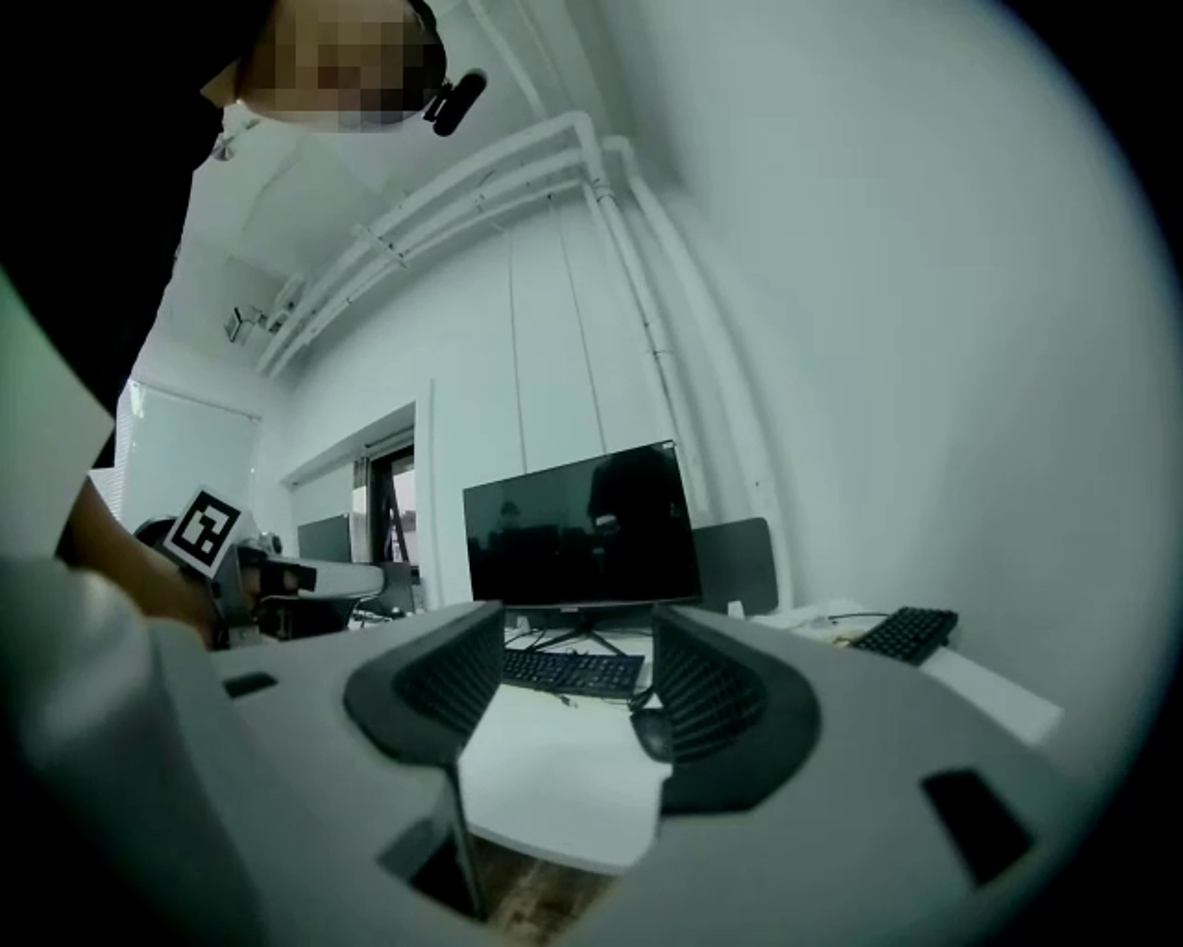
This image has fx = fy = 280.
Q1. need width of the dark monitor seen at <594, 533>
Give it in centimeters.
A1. 35.0 centimetres

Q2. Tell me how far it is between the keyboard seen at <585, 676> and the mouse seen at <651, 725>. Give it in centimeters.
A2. 19.0 centimetres

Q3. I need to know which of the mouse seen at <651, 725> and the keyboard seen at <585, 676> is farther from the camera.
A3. the keyboard

